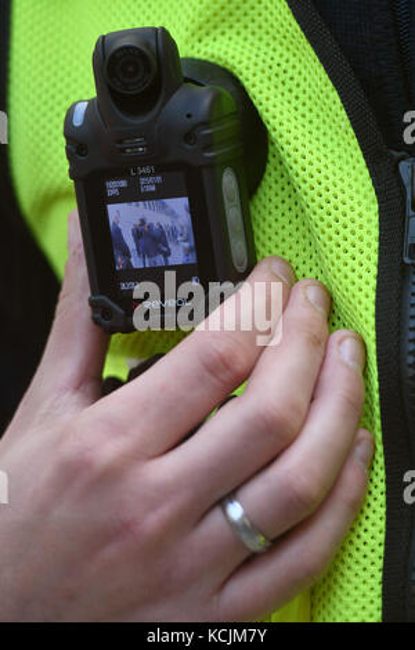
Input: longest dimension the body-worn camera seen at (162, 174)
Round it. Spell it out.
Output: nine centimetres
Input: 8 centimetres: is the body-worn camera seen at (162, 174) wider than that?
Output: nope
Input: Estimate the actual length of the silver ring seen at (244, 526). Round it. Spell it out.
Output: two centimetres
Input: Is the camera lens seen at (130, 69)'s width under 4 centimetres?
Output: yep
